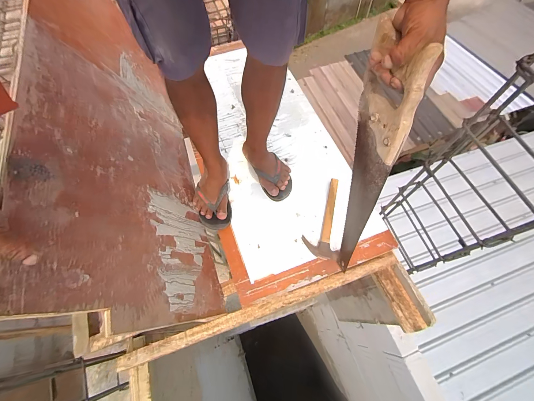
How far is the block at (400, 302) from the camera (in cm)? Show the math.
Endpoints: (386, 266), (422, 330)
Actual size ≈ 21.2 cm
Apparent size = sqrt((422 - 386)^2 + (330 - 266)^2) = 73 px
Focal length ≈ 250 px
Depth = focal length * actual size / apparent size = 250 * 21.2 / 73 = 72.6 cm
